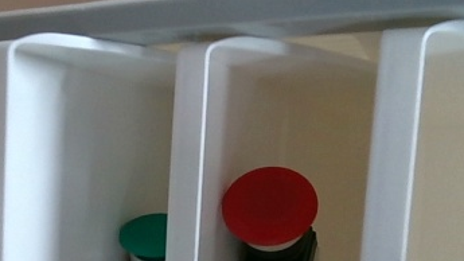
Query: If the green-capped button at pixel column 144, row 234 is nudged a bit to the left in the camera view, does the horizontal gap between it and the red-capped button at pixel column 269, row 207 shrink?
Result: No.
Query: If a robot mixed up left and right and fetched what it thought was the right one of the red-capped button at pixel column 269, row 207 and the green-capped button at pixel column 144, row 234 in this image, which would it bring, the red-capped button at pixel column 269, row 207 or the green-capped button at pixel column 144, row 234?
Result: The green-capped button.
